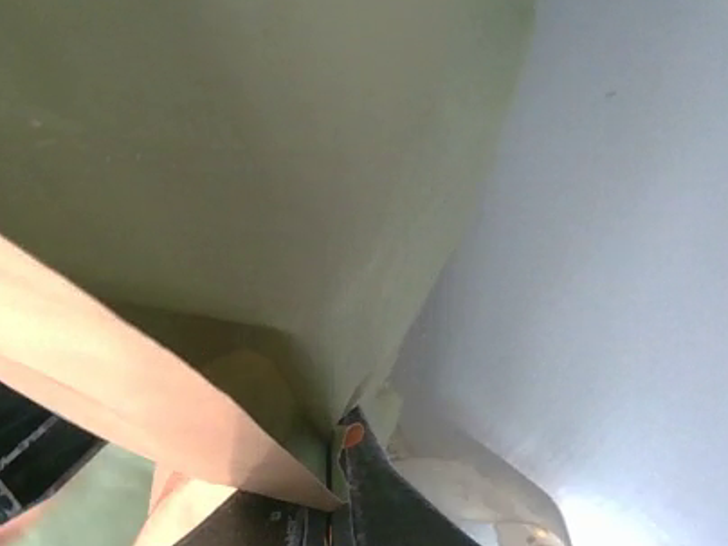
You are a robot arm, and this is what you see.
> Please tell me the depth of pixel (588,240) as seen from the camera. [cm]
24.8
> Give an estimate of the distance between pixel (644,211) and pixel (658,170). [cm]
1.3
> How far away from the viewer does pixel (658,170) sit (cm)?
23.5
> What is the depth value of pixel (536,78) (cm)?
25.0
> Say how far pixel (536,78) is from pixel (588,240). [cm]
5.4
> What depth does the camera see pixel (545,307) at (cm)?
25.9
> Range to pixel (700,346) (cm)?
23.5
